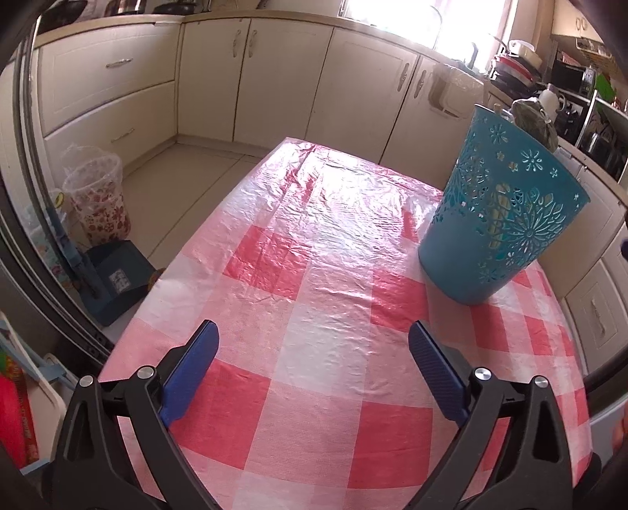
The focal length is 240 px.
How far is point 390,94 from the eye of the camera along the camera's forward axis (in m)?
0.819

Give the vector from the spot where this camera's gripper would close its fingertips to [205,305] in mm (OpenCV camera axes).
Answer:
(-67, -3, 9)

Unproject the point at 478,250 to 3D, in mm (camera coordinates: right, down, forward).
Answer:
(133, -3, 160)

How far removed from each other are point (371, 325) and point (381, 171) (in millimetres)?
260

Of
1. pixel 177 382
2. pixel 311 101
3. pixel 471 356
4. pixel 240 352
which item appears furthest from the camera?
pixel 311 101

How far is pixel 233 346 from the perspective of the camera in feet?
0.416

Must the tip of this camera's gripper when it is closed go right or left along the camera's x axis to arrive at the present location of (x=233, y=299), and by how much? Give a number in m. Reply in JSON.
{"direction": "left", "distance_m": 0.050}

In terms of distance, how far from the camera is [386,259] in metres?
0.212

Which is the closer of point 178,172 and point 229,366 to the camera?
point 229,366

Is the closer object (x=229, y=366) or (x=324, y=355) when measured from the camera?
(x=229, y=366)

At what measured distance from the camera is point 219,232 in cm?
18.0

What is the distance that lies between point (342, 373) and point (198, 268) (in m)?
0.117

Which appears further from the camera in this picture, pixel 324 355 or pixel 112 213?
pixel 112 213

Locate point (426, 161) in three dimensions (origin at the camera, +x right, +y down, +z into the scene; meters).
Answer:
(0.541, -0.442, 0.990)

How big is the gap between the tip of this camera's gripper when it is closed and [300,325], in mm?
22

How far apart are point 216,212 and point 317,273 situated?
9.9cm

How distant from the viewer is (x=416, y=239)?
246 mm

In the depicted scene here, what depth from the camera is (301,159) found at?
0.296 metres

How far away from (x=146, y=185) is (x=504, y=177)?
116.8cm

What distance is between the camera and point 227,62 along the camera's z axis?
0.799 meters

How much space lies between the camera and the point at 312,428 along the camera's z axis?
0.345 ft

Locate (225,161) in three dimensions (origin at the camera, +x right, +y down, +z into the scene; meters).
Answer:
(-0.436, -0.466, 1.090)

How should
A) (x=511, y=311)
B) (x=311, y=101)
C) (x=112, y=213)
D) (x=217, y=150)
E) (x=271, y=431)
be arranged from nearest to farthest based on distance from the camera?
(x=271, y=431) < (x=511, y=311) < (x=112, y=213) < (x=311, y=101) < (x=217, y=150)

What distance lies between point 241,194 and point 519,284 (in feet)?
1.213

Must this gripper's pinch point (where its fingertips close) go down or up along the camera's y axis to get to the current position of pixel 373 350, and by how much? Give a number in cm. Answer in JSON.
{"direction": "down", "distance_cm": 2.8}

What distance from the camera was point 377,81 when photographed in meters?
0.791

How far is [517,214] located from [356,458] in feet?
0.611
